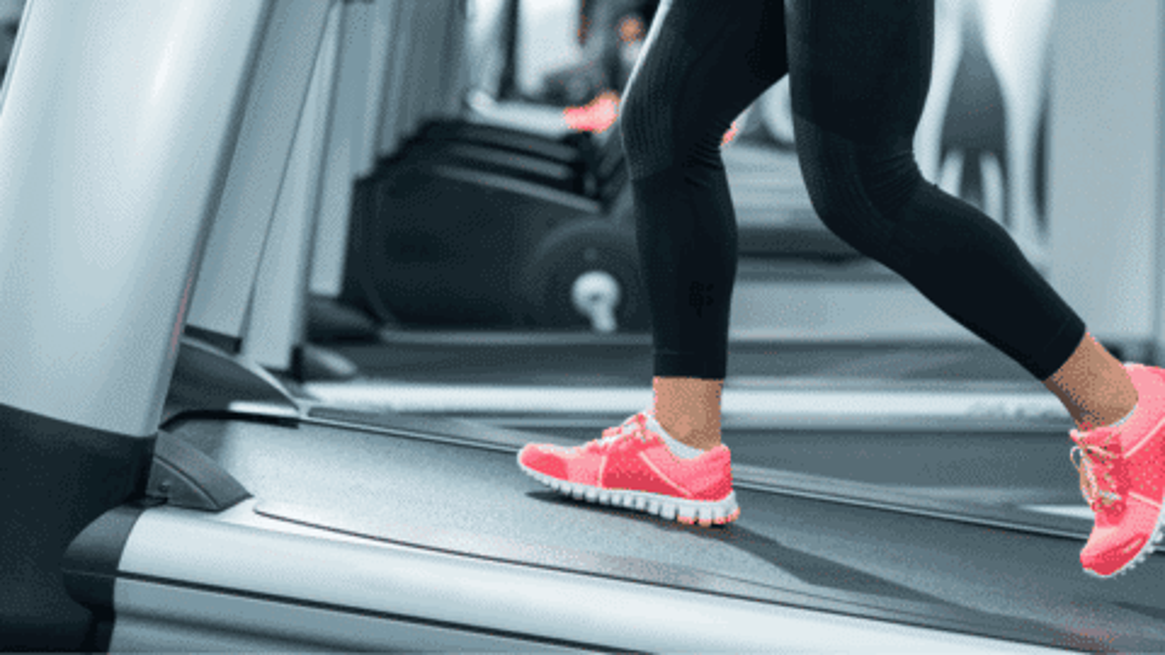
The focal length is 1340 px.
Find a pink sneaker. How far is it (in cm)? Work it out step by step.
Location: (639, 474)
Opposite edges: (518, 454), (734, 493)
Apparent size = √((734 - 518)² + (493 - 454)²) = 219 px
Physical size ≈ 26.8 cm
Distance from the camera = focal length × physical size / apparent size = 1340 × 26.8 / 219 = 164.0 cm
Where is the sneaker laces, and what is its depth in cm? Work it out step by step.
Location: (1090, 474)
Opposite edges: (1083, 437), (1105, 505)
Apparent size = √((1105 - 1083)² + (505 - 437)²) = 71 px
Physical size ≈ 7.7 cm
Distance from the camera = focal length × physical size / apparent size = 1340 × 7.7 / 71 = 145.3 cm
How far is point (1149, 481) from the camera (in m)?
1.42
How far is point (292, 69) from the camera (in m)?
1.75
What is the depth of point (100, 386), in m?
1.44
